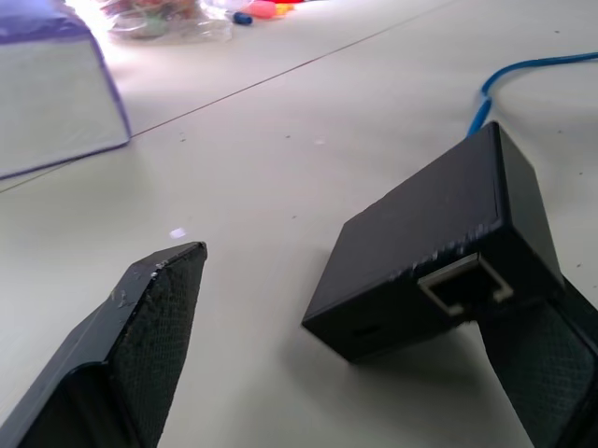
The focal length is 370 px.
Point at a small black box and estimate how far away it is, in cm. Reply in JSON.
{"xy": [453, 247], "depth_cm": 6.6}
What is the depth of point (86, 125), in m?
0.196
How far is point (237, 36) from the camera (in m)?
0.385
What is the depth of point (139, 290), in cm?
6.9
